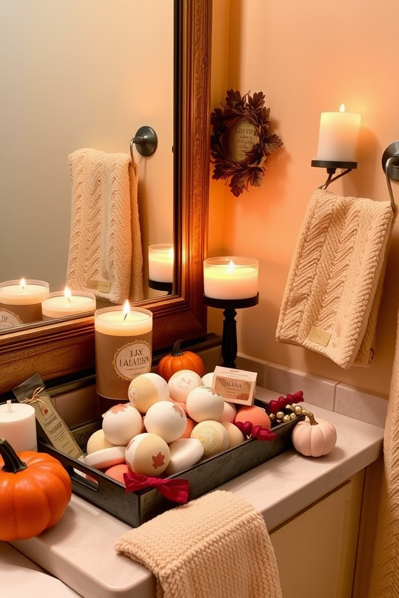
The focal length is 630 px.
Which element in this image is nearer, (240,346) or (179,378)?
(179,378)

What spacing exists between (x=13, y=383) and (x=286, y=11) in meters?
0.87

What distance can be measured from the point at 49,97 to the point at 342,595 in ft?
3.62

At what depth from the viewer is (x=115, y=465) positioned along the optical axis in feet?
3.12

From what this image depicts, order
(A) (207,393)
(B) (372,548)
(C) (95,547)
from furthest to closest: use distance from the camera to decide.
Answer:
(B) (372,548) → (A) (207,393) → (C) (95,547)

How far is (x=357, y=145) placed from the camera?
3.88ft

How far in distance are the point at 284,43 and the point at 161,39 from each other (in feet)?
0.79

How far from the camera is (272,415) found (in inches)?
44.5

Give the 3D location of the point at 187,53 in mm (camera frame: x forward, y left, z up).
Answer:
(1282, 23, 485)

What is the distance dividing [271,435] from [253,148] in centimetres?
61

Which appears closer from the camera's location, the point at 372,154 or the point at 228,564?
the point at 228,564

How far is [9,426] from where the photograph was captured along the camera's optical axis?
37.3 inches

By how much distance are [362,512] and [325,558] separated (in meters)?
0.13

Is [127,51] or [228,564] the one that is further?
[127,51]

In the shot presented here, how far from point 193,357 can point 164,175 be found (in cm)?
38

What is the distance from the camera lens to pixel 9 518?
31.8 inches

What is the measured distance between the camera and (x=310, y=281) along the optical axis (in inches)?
47.6

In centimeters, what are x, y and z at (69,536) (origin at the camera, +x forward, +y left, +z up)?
(85, 18, -33)

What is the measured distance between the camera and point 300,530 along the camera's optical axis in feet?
3.50

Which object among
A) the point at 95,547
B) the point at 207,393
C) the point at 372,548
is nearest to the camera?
the point at 95,547

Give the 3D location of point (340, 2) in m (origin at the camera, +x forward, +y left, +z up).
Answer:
(1.18, -0.26, 0.54)

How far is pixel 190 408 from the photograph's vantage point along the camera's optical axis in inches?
41.3

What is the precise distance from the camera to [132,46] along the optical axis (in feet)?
4.07
